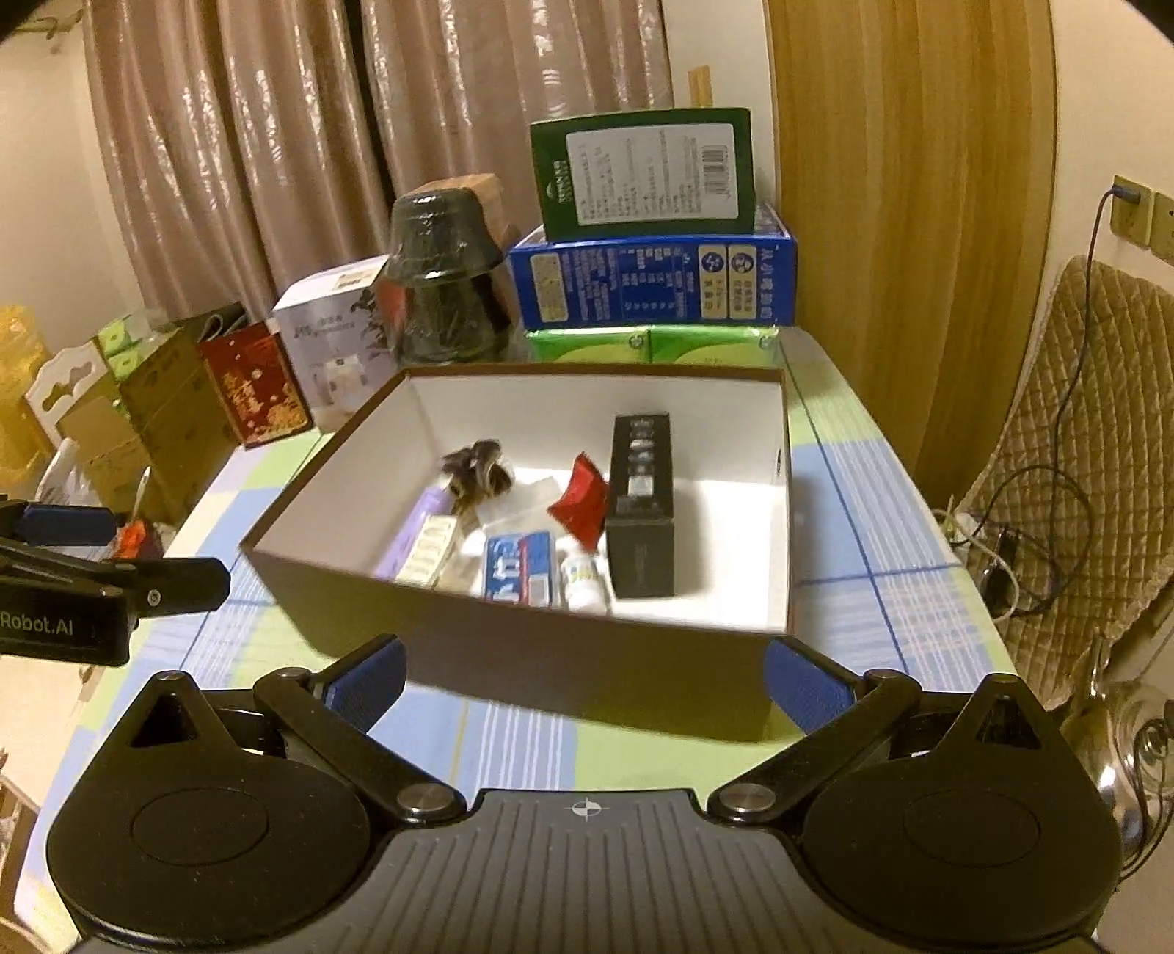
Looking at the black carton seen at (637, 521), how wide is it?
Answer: 4.2 cm.
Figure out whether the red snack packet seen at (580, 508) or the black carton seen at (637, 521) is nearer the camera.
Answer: The black carton.
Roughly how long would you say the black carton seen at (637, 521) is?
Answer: 14.2 cm.
